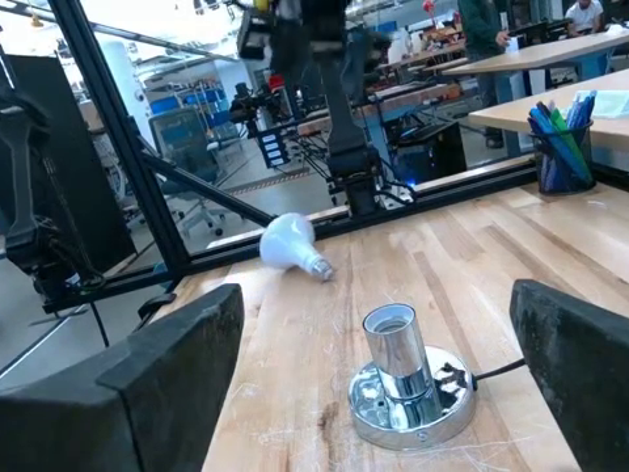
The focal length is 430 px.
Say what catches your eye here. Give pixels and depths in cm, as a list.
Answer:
- socket (406, 378): 29.8 cm

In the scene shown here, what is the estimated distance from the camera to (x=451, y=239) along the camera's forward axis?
0.582 metres

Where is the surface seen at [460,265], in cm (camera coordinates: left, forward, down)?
(-17.9, 50.7, 3.6)

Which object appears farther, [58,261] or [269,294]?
[58,261]

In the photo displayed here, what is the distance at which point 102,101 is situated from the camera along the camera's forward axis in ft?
2.316

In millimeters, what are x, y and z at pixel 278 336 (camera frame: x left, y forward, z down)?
(40, 486, 114)

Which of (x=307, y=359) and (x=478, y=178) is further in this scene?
(x=478, y=178)

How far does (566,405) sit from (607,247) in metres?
0.452

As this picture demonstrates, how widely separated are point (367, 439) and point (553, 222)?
1.296 feet

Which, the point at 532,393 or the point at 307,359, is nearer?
the point at 532,393

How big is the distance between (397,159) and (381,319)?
2344 mm

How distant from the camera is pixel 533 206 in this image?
602mm

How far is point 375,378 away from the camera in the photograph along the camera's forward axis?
0.334 metres

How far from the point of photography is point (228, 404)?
0.398 meters

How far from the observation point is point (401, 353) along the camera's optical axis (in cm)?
29.3

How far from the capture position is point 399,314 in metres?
0.303

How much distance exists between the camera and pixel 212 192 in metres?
0.766

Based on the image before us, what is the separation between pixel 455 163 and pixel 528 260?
7.755ft
